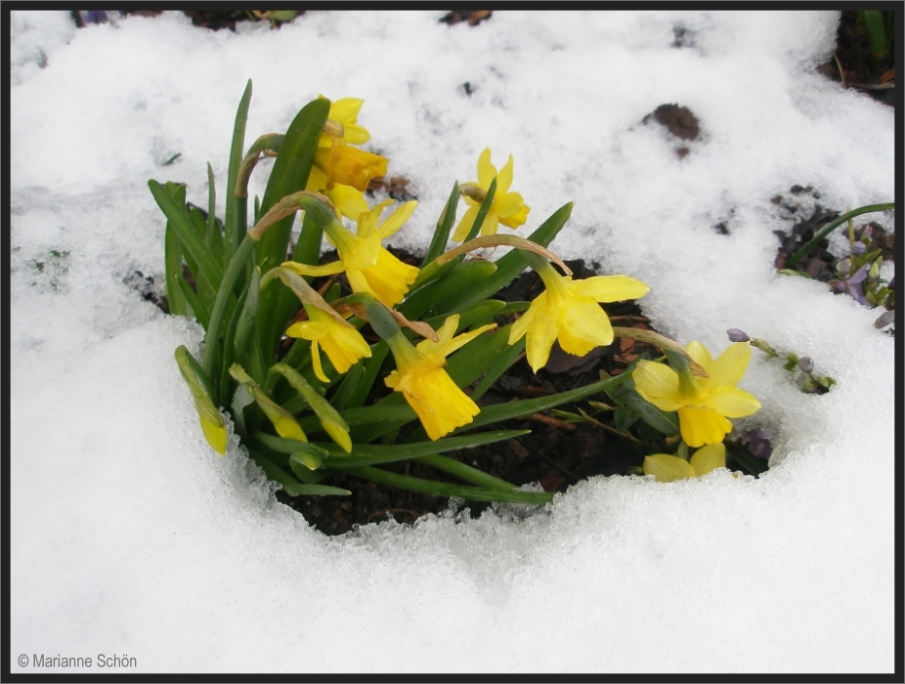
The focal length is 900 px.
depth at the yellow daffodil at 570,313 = 37.8 cm
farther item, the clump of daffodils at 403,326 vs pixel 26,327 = pixel 26,327
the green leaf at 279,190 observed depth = 42.3 cm
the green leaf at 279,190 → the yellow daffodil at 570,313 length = 15.1 cm
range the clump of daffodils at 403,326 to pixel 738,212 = 28.7 cm
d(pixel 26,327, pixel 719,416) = 38.7 cm
